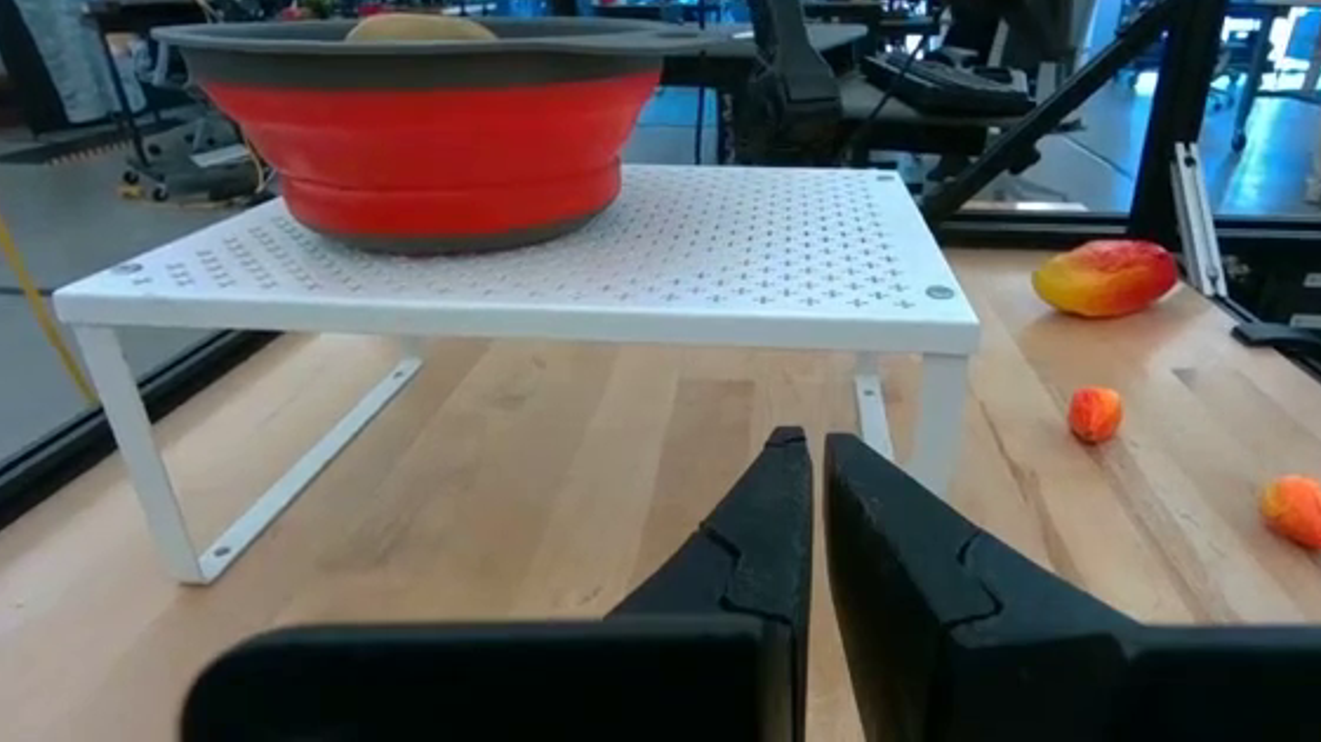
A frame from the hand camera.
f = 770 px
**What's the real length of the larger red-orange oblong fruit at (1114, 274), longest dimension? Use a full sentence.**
The estimated length of the larger red-orange oblong fruit at (1114, 274) is 0.111 m.

